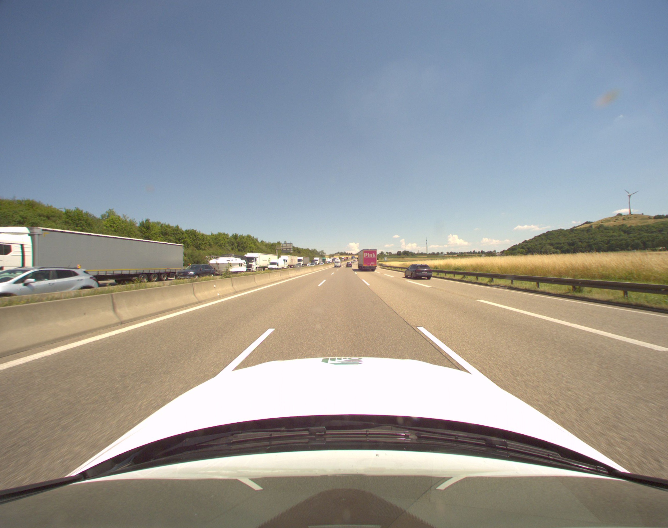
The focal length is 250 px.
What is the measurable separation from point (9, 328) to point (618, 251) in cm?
2239

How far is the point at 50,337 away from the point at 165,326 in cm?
189

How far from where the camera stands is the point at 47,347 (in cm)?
473

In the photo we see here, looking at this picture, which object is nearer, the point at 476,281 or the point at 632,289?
the point at 632,289

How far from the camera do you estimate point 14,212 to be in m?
35.0

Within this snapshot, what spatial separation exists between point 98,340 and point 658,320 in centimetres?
1337

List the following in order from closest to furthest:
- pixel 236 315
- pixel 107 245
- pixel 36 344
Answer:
pixel 36 344
pixel 236 315
pixel 107 245

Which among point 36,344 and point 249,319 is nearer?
point 36,344

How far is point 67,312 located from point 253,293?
8.17 m

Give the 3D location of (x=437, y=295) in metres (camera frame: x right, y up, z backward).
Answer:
(4.73, -1.54, -11.93)

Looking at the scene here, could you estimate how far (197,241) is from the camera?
69.1 metres

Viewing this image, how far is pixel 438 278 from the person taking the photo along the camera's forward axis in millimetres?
24155

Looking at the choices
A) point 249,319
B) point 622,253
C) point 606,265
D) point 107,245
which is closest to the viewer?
point 249,319

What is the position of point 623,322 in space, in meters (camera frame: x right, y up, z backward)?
(7.14, -1.49, -6.26)

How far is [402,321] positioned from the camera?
663cm

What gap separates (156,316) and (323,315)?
503 centimetres

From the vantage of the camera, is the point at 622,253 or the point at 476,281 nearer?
the point at 622,253

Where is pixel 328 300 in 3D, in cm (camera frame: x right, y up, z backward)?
(-41, -154, -1027)

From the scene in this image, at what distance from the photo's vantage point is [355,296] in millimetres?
11683

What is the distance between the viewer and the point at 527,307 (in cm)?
847

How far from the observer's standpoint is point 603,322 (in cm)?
637

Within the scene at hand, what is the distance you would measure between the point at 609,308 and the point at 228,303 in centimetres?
1341

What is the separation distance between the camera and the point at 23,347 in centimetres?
454
